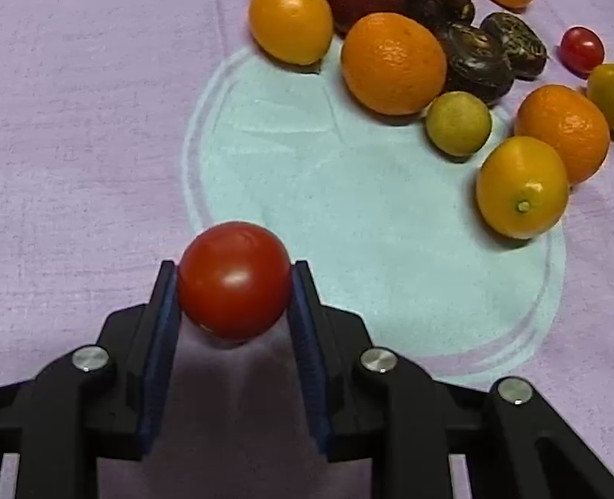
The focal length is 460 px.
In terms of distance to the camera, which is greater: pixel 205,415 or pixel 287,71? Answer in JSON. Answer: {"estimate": "pixel 287,71"}
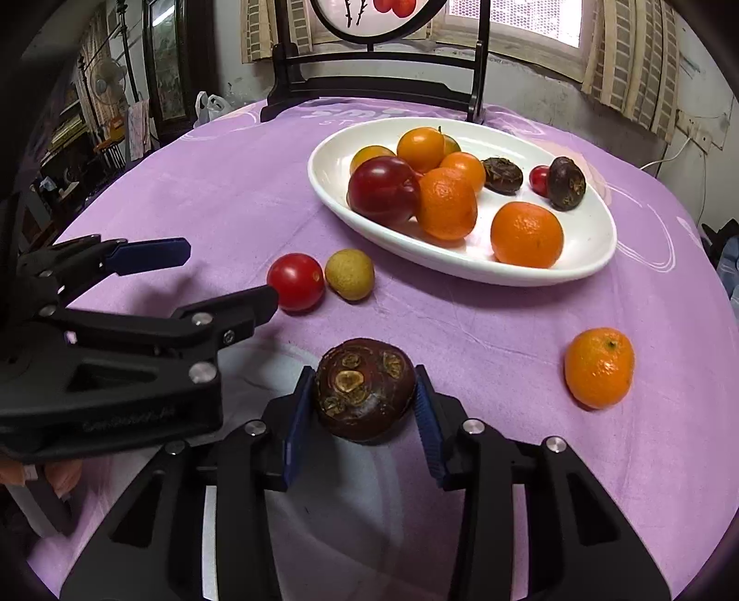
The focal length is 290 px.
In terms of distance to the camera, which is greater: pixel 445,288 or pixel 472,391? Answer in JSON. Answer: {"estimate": "pixel 445,288"}
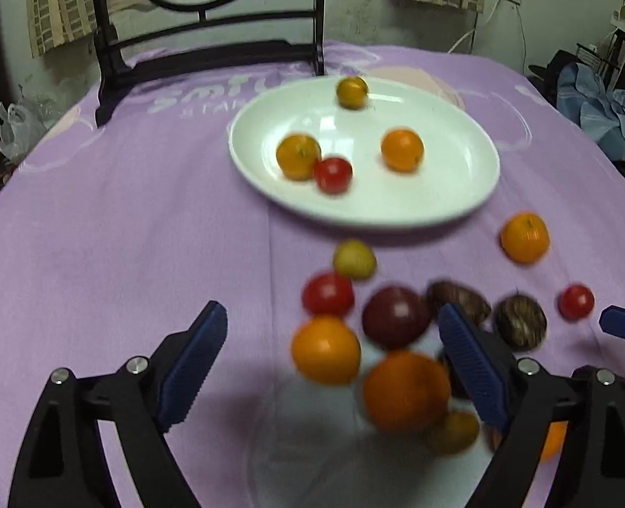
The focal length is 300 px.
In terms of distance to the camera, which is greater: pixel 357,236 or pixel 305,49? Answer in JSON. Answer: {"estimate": "pixel 305,49"}
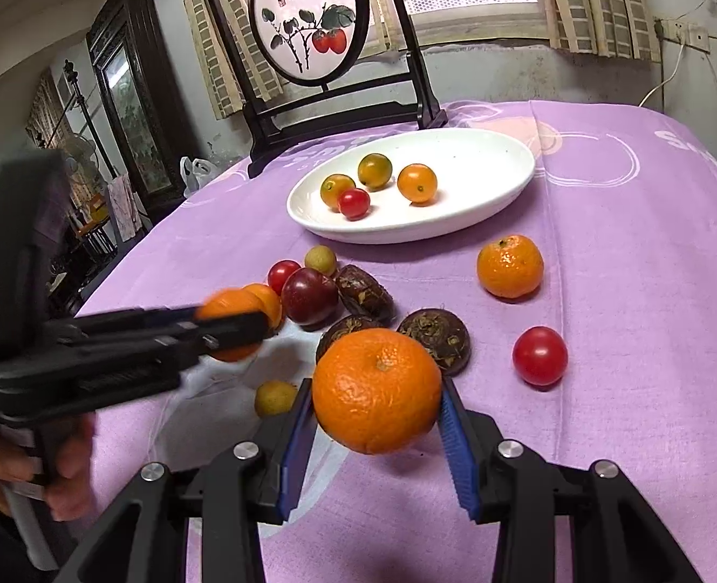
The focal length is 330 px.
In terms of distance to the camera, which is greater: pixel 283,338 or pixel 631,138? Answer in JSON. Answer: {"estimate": "pixel 631,138"}
